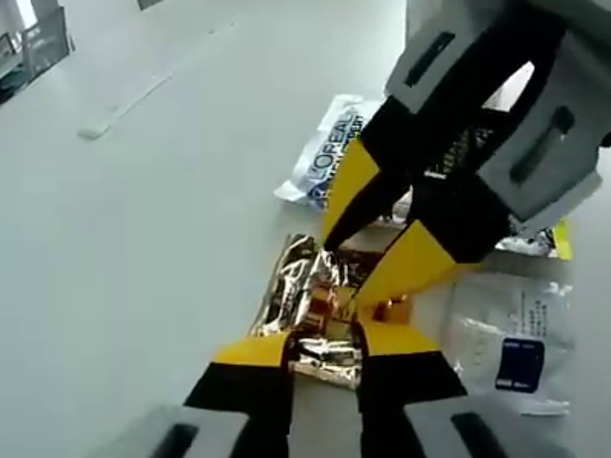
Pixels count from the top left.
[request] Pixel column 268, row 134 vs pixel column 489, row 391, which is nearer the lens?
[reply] Pixel column 489, row 391.
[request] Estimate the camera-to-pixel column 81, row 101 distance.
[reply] 33.4 cm.
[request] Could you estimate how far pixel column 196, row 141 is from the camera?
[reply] 22.5 cm.
